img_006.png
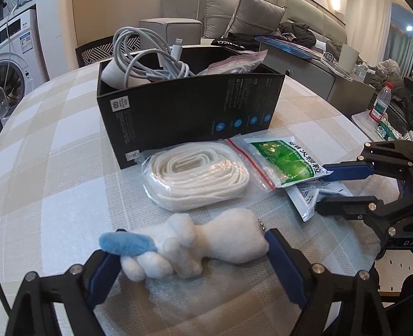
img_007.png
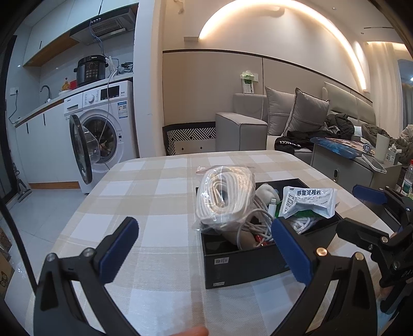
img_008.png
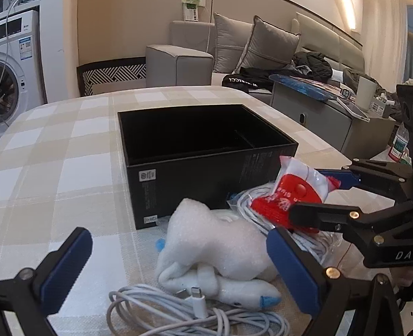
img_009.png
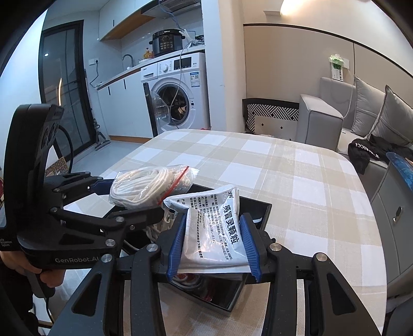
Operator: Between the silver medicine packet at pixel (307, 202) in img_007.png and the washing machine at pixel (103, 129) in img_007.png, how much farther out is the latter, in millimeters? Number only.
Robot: 757
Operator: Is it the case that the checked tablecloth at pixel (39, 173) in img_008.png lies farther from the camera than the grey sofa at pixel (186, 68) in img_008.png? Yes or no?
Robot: No
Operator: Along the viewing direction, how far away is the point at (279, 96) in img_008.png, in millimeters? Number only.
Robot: 843
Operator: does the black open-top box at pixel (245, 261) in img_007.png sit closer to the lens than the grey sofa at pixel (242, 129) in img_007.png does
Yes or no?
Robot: Yes
